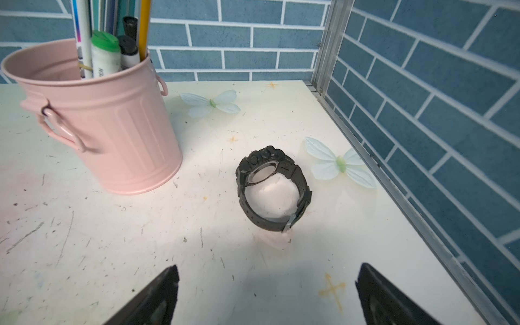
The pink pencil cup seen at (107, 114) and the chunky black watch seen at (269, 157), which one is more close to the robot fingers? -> The chunky black watch
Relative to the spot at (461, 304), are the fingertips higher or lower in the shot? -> Higher
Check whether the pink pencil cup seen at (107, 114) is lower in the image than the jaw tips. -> No
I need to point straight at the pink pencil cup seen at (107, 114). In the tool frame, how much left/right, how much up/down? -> Left 12.4 cm / up 5.9 cm
